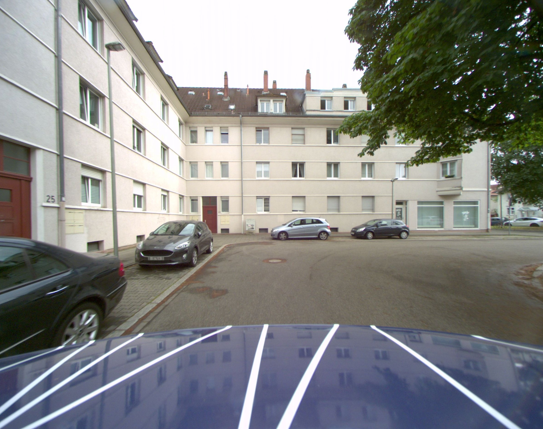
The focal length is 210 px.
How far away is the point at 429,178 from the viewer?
1911 cm

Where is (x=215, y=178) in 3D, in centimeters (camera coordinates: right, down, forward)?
(-487, -304, 1790)

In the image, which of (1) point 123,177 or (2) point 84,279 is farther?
(1) point 123,177

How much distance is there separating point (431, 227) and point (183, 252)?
21.7m

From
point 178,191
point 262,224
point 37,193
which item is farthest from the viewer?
point 262,224

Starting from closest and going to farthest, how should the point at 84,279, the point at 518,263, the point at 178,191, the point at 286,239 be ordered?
1. the point at 84,279
2. the point at 518,263
3. the point at 286,239
4. the point at 178,191

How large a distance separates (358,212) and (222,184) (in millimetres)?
12134

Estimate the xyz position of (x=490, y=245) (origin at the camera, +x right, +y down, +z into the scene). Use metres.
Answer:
(12.30, 1.77, 11.99)

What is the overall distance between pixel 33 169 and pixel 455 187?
25763 mm

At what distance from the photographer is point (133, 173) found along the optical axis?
10.2 m

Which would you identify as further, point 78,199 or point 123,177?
point 123,177

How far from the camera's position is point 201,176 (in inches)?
701

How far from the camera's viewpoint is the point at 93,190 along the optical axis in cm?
811

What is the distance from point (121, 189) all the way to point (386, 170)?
19.7 meters

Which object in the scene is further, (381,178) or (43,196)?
(381,178)

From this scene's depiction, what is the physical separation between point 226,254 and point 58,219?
19.1ft

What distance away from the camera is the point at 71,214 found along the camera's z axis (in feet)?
21.9

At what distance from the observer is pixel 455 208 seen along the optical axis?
1931cm

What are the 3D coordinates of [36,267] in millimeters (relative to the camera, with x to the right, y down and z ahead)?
(-2358, 535, 2007)

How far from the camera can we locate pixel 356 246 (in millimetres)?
11916

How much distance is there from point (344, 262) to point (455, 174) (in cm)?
1799

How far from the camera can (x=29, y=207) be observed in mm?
5539

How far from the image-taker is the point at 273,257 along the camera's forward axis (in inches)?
340
